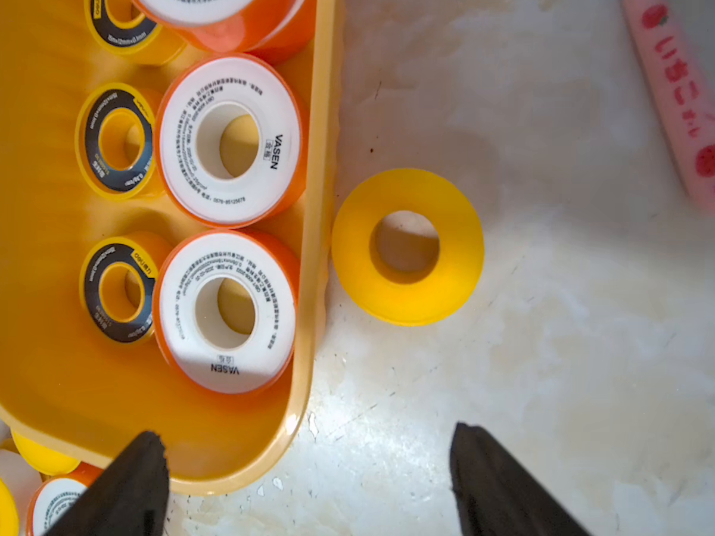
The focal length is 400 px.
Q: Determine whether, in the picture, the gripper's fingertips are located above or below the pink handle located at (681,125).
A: In the picture, the gripper's fingertips are below the pink handle located at (681,125).
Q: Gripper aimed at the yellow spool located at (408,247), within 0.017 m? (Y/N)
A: N
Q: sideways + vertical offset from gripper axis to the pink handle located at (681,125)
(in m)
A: The gripper should go 0.130 m to the right and 0.054 m up.
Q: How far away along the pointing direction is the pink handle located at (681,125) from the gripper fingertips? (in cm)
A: Approximately 8.0 cm.
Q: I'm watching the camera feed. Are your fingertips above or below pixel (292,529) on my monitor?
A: In the image, the fingertips are above pixel (292,529).
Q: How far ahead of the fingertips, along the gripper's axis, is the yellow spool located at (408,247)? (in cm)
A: About 9.5 cm.
